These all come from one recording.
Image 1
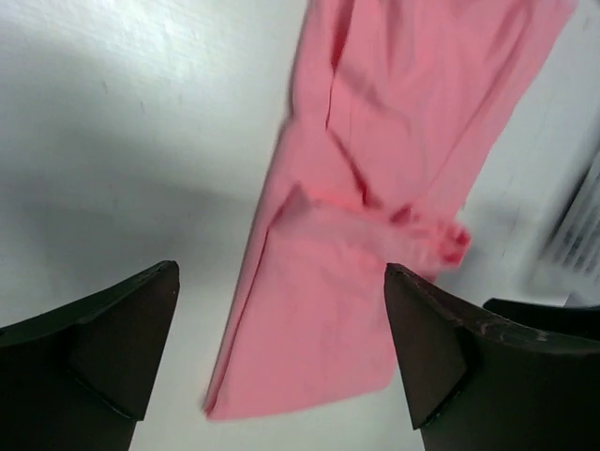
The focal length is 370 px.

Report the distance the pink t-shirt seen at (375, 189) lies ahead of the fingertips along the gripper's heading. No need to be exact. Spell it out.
One hundred twenty-three millimetres
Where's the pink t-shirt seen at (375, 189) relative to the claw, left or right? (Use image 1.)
Right
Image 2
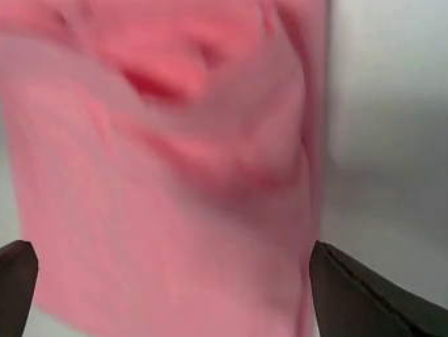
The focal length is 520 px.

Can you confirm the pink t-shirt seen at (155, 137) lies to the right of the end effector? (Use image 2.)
No
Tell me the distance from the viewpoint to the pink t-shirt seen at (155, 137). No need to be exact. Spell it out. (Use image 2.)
Two hundred thirty-six millimetres
